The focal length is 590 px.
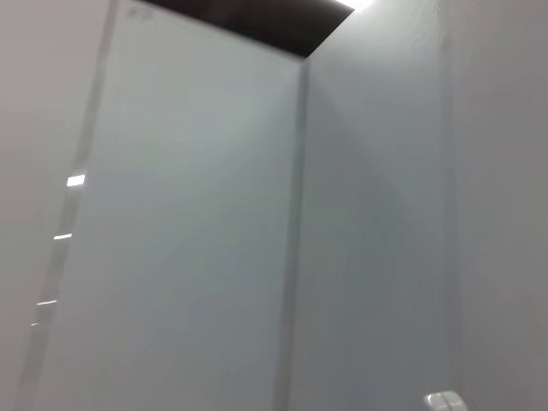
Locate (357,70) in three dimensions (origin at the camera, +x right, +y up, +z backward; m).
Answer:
(0.141, 0.227, -0.999)

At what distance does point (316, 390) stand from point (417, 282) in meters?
0.25

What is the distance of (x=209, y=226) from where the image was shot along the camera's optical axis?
1028 millimetres

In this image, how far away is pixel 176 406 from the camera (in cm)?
91.6

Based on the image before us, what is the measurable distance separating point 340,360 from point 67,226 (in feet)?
1.51

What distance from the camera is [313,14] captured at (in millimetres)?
2395

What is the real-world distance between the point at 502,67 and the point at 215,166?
0.53m

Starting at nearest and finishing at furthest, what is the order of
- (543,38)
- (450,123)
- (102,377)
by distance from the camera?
(543,38) → (450,123) → (102,377)

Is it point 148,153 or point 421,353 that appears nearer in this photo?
point 421,353

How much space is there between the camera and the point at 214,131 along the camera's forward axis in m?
1.09

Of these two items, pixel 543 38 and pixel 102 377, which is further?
pixel 102 377

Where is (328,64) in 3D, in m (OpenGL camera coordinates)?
(0.100, 0.259, -1.096)

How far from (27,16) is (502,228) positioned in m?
0.81

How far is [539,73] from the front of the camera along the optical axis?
65.5 centimetres

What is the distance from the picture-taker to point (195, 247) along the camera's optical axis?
1.00 meters

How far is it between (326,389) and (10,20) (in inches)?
30.13

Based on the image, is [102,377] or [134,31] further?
[134,31]

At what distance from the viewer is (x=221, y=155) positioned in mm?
1078

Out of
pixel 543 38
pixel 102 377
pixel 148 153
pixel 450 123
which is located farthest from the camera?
pixel 148 153

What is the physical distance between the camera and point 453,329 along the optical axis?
676 mm

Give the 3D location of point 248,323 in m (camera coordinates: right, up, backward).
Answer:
(-0.044, -0.202, -1.009)

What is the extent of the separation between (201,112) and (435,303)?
575mm

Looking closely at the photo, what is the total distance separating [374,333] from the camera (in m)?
0.80
